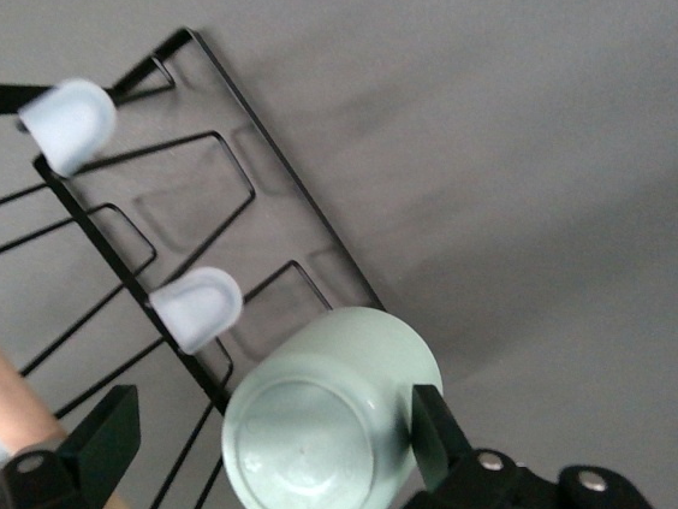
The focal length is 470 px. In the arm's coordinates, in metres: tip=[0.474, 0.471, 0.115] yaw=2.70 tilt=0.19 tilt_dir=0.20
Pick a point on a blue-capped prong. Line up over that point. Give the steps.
Blue-capped prong: at (198, 306)
Spot straight below the gripper: (265, 407)
Offset right in the image ≈ -0.015 m
Offset up in the image ≈ 0.045 m
Image right, in the arm's axes = (cos(yaw), sin(yaw)) = (cos(2.70), sin(2.70)) = (-0.904, 0.427)
Image up, in the arm's axes = (-sin(yaw), cos(yaw)) = (-0.427, -0.904)
Move = offset right * image right + offset up * image up = -0.015 * (-0.904, 0.427) + 0.045 * (-0.427, -0.904) = (-0.006, -0.047) m
New position = tip + move = (0.474, 0.471) + (-0.006, -0.047) = (0.468, 0.424) m
Distance to move = sqrt((-0.006)^2 + (-0.047)^2) = 0.047 m
Already lined up (within 0.02 m)? 0.047 >= 0.02, so no
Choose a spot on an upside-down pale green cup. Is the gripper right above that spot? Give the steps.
Upside-down pale green cup: at (331, 428)
Spot straight below the gripper: (265, 407)
Offset right in the image ≈ 0.023 m
Offset up in the image ≈ 0.004 m
Image right, in the arm's axes = (cos(yaw), sin(yaw)) = (cos(2.70), sin(2.70)) = (-0.904, 0.427)
Image up, in the arm's axes = (-sin(yaw), cos(yaw)) = (-0.427, -0.904)
Move = offset right * image right + offset up * image up = 0.023 * (-0.904, 0.427) + 0.004 * (-0.427, -0.904) = (-0.023, 0.006) m
New position = tip + move = (0.474, 0.471) + (-0.023, 0.006) = (0.451, 0.477) m
Distance to move = sqrt((-0.023)^2 + 0.006^2) = 0.024 m
Lined up (within 0.02 m)? 0.024 >= 0.02, so no
